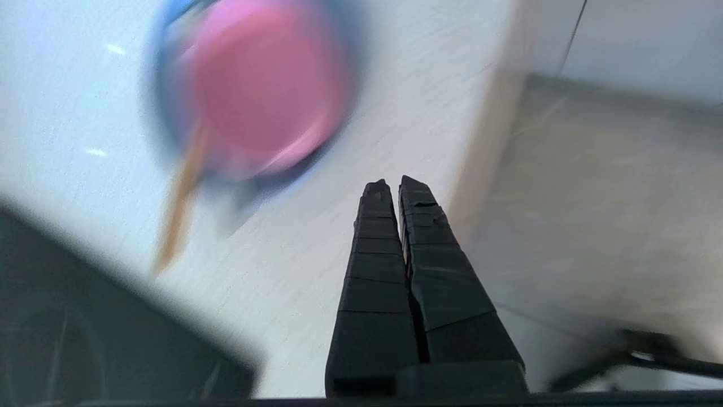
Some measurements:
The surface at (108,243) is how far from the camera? 39.4 centimeters.
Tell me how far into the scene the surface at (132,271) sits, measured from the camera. 38.0 centimeters.
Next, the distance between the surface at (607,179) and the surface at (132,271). 103.1 centimeters.
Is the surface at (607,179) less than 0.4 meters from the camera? No.
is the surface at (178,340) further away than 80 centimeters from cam No.
